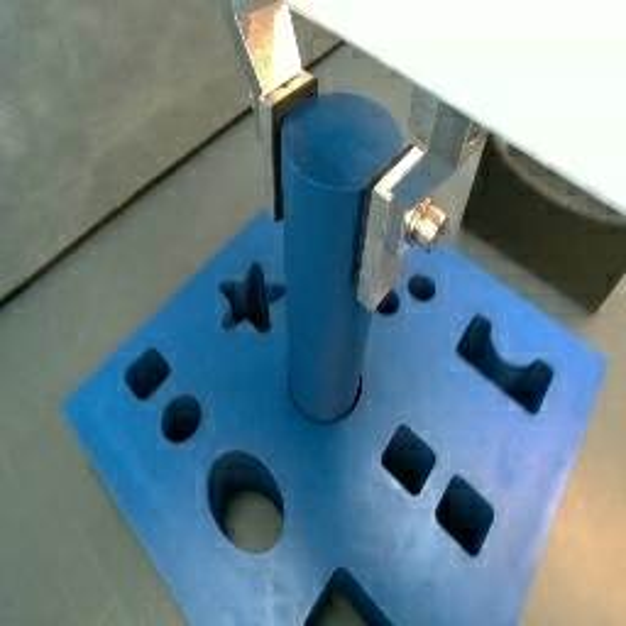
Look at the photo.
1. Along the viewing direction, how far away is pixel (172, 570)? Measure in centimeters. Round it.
Roughly 17 cm from the viewpoint.
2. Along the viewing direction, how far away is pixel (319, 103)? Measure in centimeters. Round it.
Roughly 13 cm from the viewpoint.
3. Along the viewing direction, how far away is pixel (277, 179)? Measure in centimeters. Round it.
Roughly 14 cm from the viewpoint.
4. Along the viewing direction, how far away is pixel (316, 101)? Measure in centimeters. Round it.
Roughly 14 cm from the viewpoint.
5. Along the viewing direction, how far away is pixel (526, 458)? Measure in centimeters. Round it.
Roughly 19 cm from the viewpoint.
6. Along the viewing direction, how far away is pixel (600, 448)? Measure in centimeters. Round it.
Roughly 25 cm from the viewpoint.
